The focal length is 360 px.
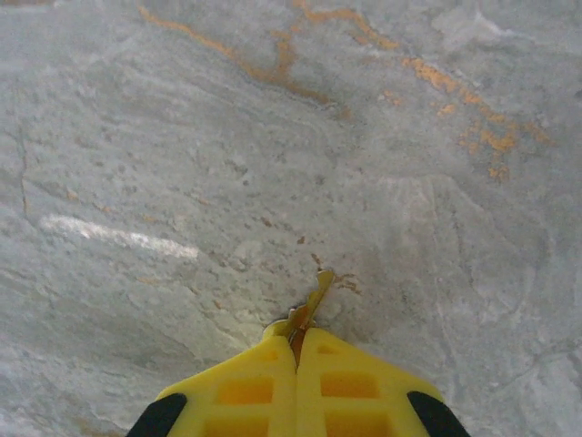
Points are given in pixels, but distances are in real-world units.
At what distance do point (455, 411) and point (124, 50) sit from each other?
0.413 ft

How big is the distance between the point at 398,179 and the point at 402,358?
5.0 cm

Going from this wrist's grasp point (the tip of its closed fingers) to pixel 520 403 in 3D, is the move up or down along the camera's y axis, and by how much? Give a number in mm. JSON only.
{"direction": "down", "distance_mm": 18}

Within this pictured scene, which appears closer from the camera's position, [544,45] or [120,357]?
[544,45]

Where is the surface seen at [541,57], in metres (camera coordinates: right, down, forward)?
(0.052, -0.033, 0.073)

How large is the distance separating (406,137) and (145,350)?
0.285ft

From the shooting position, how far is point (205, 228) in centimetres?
8.5

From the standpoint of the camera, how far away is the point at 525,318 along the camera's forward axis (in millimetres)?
92

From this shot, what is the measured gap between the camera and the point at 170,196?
0.083m

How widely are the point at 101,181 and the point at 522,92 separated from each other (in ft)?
0.314

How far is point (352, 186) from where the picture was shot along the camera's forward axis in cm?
8.2

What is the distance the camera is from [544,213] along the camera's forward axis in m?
0.083

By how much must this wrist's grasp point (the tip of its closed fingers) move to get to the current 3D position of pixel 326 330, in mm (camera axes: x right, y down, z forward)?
(8, -6, 1)

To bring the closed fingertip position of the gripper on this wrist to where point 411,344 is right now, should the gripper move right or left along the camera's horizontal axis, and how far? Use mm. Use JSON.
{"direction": "right", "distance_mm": 31}

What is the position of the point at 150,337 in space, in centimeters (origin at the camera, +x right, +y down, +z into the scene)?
(-3.8, 3.2, 9.5)

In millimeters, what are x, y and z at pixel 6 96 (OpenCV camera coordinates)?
(-62, -27, 77)

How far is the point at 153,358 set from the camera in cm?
9.7

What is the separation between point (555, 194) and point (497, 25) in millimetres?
40

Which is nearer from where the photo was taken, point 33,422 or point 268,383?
point 268,383

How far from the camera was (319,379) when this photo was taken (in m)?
0.070

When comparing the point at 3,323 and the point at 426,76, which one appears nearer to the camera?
the point at 426,76

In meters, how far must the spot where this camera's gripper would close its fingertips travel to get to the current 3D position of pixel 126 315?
0.046

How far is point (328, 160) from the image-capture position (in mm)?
80

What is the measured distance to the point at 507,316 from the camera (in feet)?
0.302

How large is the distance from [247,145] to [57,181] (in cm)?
4.6
